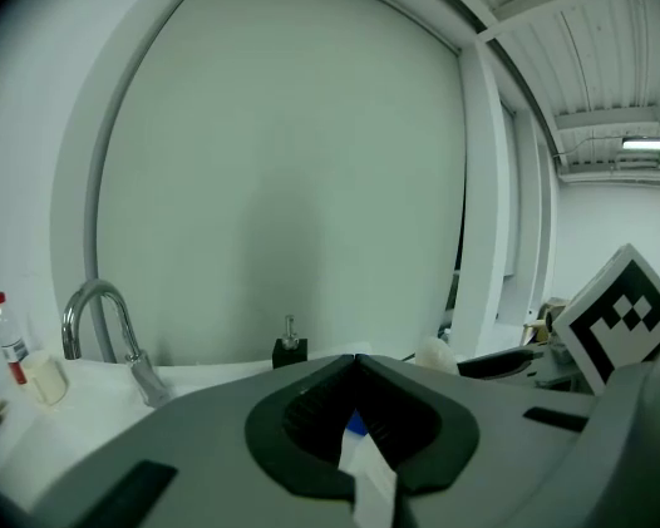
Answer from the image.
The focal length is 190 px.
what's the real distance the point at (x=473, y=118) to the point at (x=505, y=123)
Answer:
38.2 inches
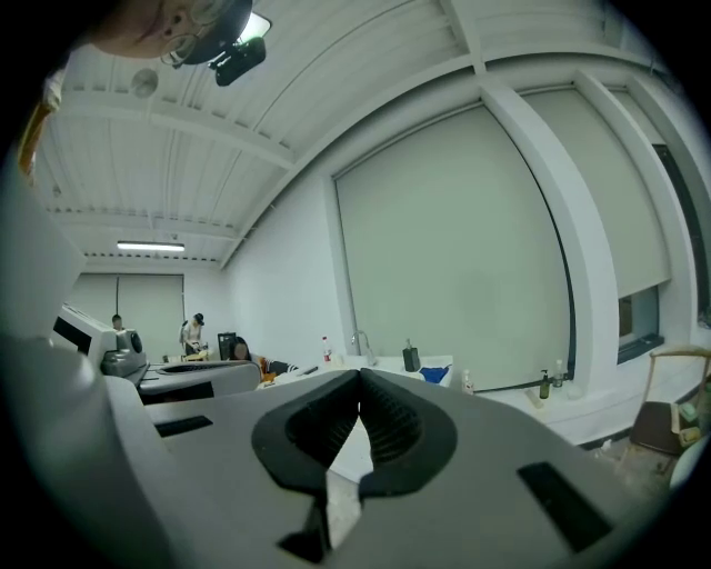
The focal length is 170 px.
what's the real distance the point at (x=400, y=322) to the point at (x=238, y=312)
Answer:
134.8 inches
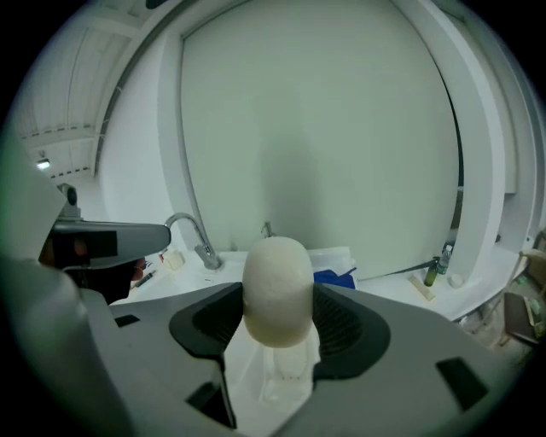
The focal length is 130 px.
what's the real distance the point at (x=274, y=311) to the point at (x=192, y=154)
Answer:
35.4 inches
